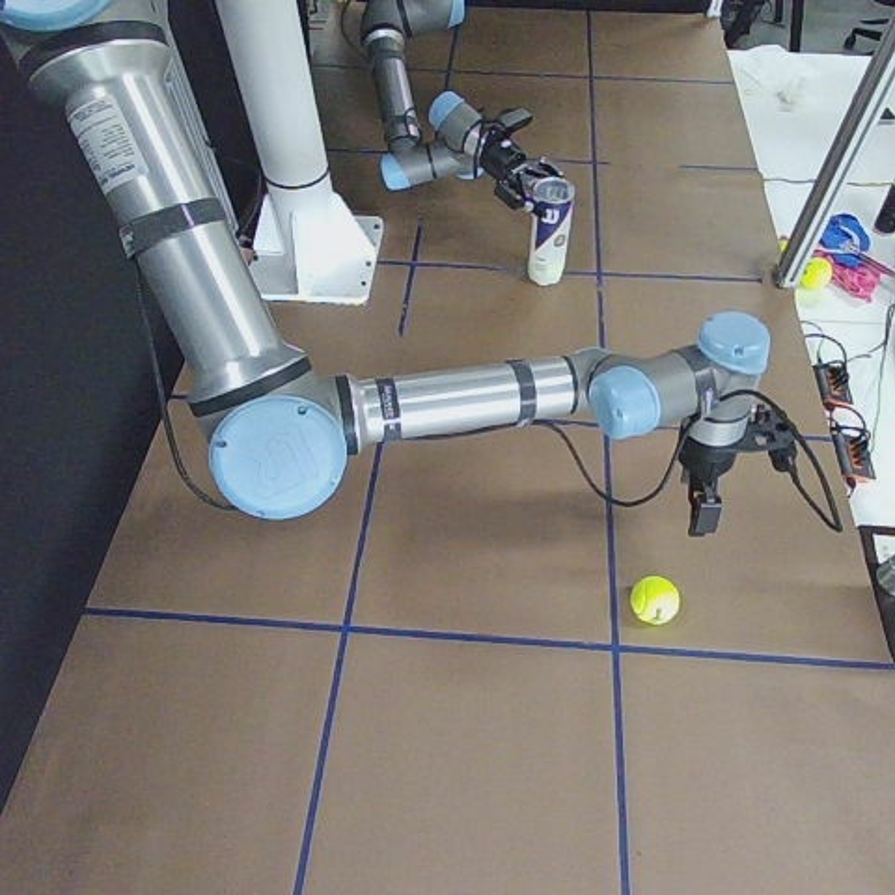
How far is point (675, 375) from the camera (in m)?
0.73
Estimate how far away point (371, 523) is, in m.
1.12
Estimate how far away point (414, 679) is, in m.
0.98
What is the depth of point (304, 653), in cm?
100.2
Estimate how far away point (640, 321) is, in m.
1.39
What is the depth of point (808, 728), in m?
0.94
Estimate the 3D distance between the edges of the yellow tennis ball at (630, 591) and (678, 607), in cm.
6.8
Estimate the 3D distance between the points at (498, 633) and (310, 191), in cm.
87.0
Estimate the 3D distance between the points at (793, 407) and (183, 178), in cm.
108.5
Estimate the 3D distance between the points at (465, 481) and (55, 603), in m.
0.70
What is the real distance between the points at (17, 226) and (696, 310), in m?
1.17
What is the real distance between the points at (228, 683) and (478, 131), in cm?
104.2
